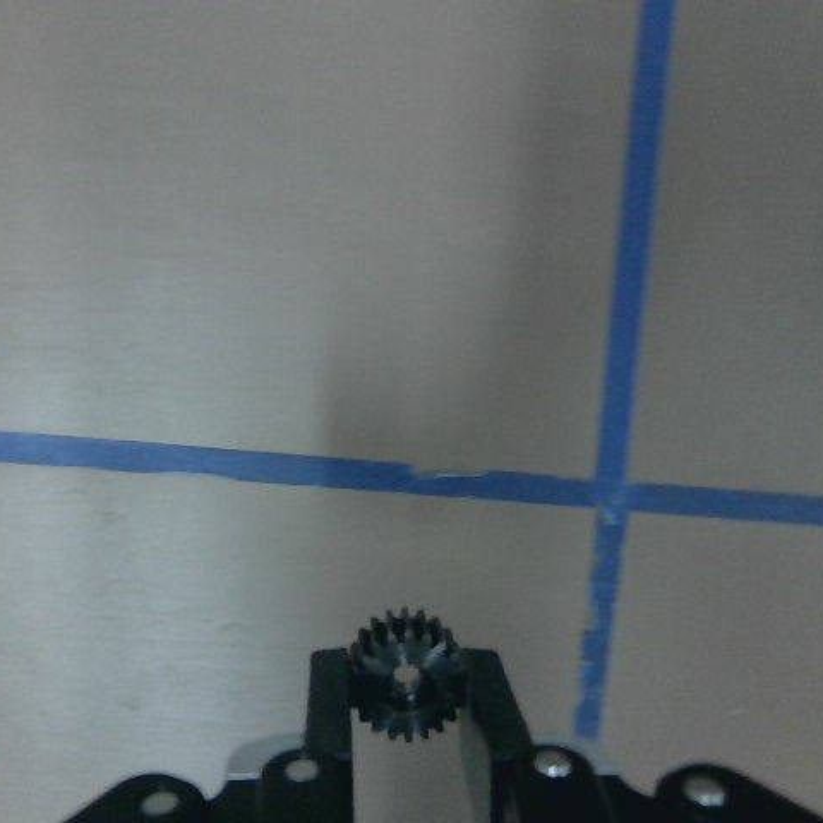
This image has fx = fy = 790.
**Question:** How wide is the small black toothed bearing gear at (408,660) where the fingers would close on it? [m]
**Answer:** 0.021 metres

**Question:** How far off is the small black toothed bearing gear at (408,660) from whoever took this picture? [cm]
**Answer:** 15.1 centimetres

